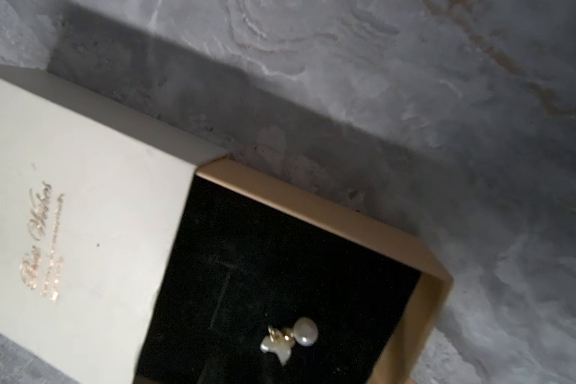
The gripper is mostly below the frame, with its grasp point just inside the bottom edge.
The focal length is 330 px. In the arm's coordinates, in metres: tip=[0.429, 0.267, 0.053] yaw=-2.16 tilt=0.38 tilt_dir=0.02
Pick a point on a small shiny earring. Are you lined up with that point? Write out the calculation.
Small shiny earring: at (277, 344)
Going straight down, the gripper lands at: (263, 323)
Gap right in the picture ≈ 0.006 m
Gap up in the picture ≈ -0.003 m
Picture right, in the arm's axes = (cos(yaw), sin(yaw)) = (cos(-2.16), sin(-2.16)) = (-0.556, -0.831)
Picture up, in the arm's axes = (-sin(yaw), cos(yaw)) = (0.831, -0.556)
Move = gap right · picture right + gap up · picture up = 0.006 · (-0.556, -0.831) + (-0.003) · (0.831, -0.556) = (-0.006, -0.003) m
New position = tip + move = (0.429, 0.267) + (-0.006, -0.003) = (0.423, 0.264) m
Distance to move = √((-0.006)² + (-0.003)²) = 0.007 m
Lined up (within 0.02 m)? 0.007 < 0.02, so yes
